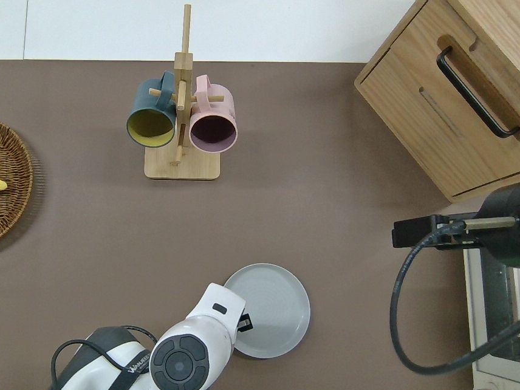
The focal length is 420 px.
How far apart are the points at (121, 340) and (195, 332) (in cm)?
11.6
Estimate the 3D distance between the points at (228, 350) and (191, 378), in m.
0.121
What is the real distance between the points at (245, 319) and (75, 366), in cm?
31.3
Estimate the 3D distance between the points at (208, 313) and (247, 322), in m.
0.131
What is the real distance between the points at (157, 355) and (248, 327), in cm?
27.5
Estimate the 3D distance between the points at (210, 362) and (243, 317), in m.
0.250
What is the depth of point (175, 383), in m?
0.479
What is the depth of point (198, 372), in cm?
48.0
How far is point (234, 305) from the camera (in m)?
0.628
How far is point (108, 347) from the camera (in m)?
0.546
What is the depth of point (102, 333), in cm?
56.2
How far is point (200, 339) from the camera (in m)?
0.500
